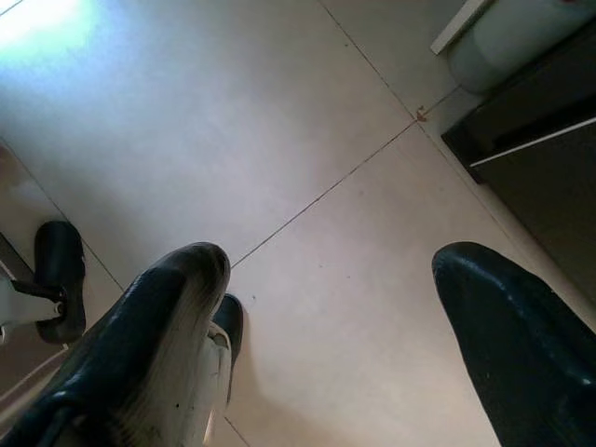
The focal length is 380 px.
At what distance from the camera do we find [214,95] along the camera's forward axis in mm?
593

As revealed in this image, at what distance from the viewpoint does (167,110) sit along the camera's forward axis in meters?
0.595

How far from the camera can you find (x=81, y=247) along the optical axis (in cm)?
60.8

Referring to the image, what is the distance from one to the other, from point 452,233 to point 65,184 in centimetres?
63.8

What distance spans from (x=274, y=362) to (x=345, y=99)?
1.465 feet

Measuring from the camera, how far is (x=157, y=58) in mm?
588

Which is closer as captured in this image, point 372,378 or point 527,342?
point 527,342

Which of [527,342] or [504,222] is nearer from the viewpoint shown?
[527,342]

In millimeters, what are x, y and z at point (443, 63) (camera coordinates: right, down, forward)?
(244, -253, 622)

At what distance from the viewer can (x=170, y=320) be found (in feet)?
0.217

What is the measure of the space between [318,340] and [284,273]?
0.124 metres

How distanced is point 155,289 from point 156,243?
0.575 metres

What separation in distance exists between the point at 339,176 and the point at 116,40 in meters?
0.411

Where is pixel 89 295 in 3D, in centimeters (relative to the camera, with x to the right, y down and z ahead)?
(-33.7, 13.0, 60.9)

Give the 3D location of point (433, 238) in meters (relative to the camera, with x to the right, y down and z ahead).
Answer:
(0.228, 0.038, 0.625)

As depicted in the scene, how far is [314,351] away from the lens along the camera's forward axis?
612mm

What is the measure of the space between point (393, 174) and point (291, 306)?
275 millimetres

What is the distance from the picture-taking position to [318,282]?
2.021 feet

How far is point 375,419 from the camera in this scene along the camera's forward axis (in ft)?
2.009

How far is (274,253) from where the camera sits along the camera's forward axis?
0.615 meters

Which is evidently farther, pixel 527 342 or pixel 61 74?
pixel 61 74
